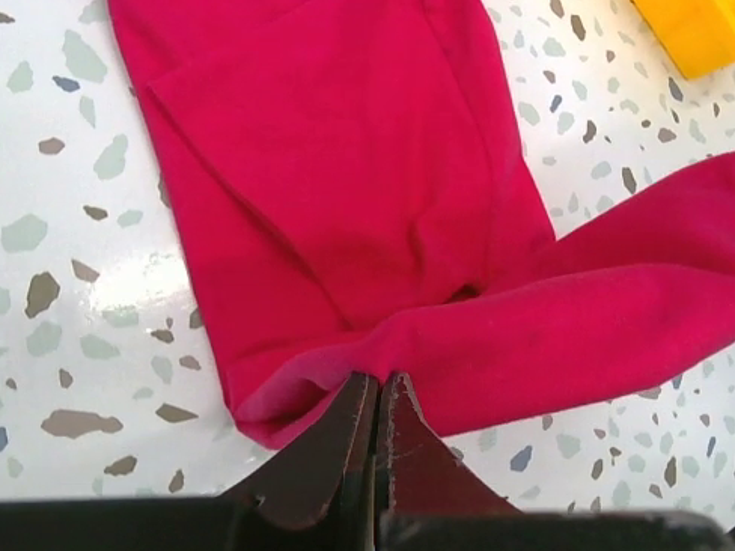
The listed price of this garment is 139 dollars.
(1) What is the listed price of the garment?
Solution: 139 dollars
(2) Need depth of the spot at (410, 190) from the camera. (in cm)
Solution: about 32.6 cm
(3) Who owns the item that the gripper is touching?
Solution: The photo can't tell us who owns it.
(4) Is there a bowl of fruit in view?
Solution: No, there isn't one.
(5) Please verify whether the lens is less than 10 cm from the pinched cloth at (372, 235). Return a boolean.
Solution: false
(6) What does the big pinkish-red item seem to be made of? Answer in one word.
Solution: Fabric
